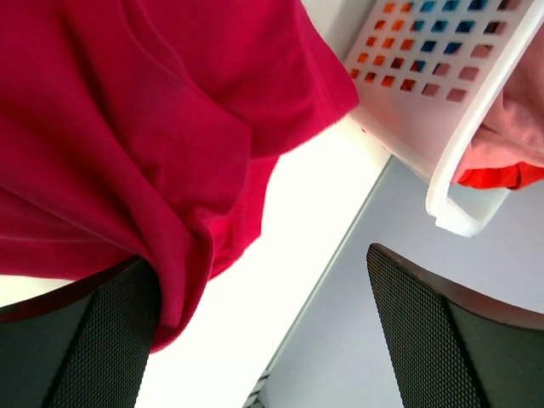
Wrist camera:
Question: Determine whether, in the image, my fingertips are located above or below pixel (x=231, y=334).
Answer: above

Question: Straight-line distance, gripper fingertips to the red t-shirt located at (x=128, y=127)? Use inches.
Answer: 2.9in

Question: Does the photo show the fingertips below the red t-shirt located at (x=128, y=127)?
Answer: yes

